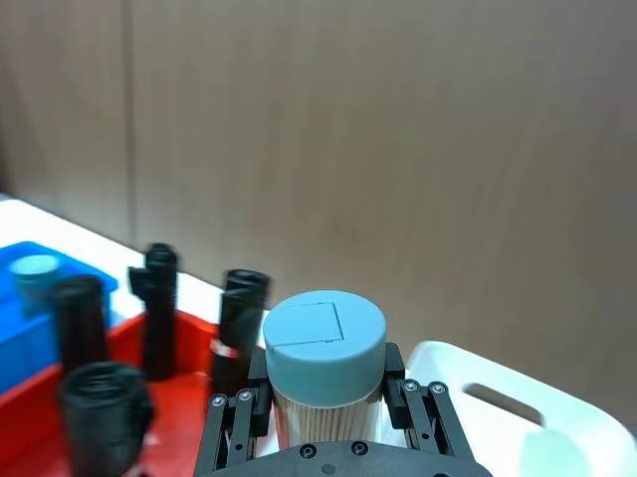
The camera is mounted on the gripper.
<question>Can you tell how far the point at (x=382, y=295) is from the camera? I need it in cm. Roughly is fine. Answer in a sentence.</question>
<answer>From the lens, the point at (x=382, y=295) is about 52 cm away.</answer>
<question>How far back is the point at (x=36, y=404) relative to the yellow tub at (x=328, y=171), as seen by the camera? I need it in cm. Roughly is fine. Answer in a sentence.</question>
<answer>I can't see the yellow tub here.</answer>
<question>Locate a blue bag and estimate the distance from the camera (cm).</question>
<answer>I don't see a blue bag.</answer>
<question>quick q: the point at (x=38, y=306) farther from cam than the point at (x=65, y=168)?</question>
<answer>No.</answer>
